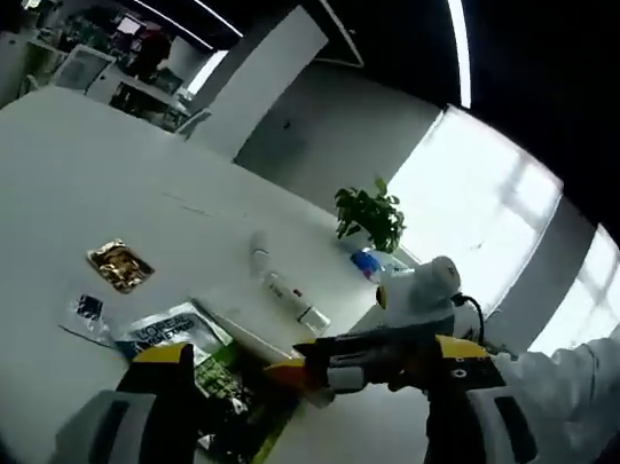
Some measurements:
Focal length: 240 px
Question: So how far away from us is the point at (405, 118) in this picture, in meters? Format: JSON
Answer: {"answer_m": 2.655}

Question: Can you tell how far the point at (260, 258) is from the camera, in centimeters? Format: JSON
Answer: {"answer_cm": 40.5}

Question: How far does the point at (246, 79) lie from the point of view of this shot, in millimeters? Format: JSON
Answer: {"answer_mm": 2403}

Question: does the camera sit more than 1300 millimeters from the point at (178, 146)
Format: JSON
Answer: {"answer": false}

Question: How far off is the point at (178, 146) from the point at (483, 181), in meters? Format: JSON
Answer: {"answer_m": 2.740}

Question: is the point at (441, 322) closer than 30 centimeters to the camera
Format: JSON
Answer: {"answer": true}

